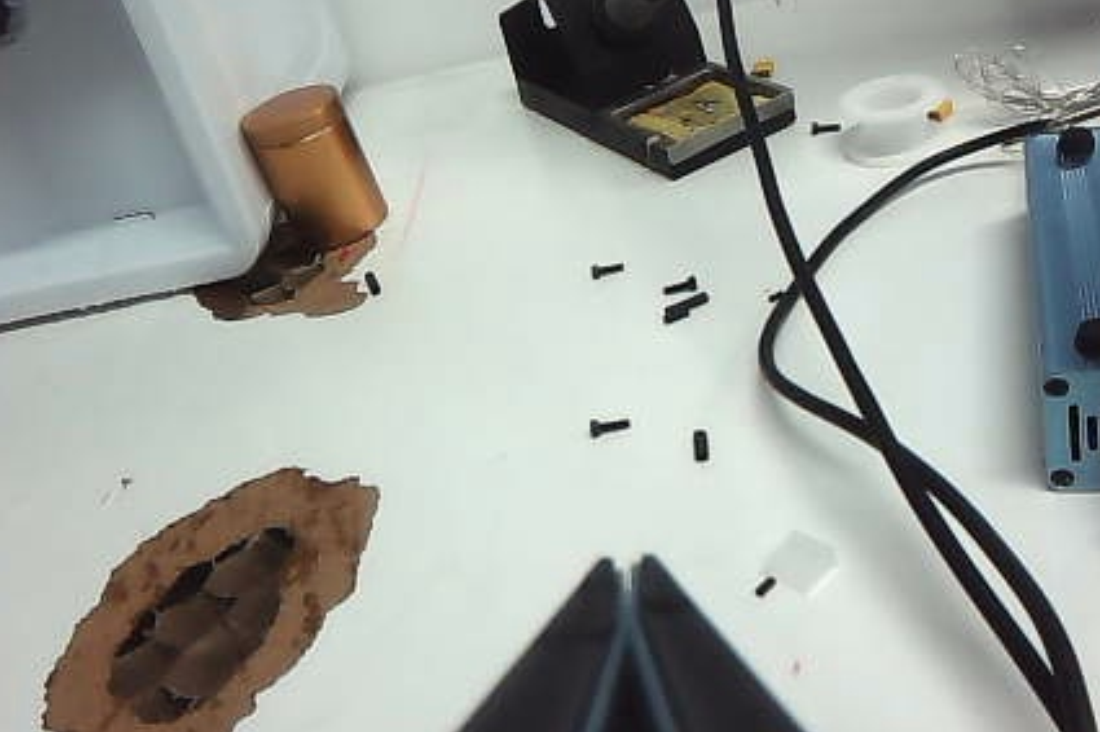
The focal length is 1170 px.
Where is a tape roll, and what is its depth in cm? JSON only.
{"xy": [886, 112], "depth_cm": 50.4}
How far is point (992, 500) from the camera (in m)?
0.324
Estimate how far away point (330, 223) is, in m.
0.556
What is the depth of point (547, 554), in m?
0.344
